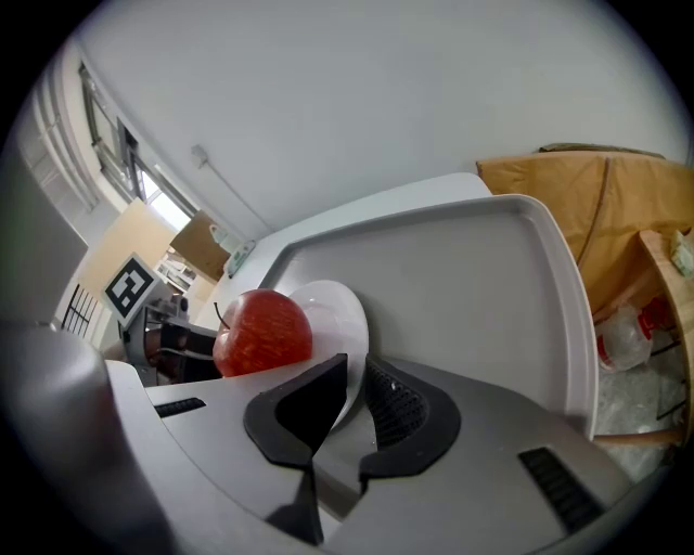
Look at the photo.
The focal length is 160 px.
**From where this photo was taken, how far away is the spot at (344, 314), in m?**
0.140

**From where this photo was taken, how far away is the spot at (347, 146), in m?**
0.382

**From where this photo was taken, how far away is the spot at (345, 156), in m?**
0.406

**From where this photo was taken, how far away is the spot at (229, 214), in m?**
0.759

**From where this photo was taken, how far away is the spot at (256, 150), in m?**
0.431

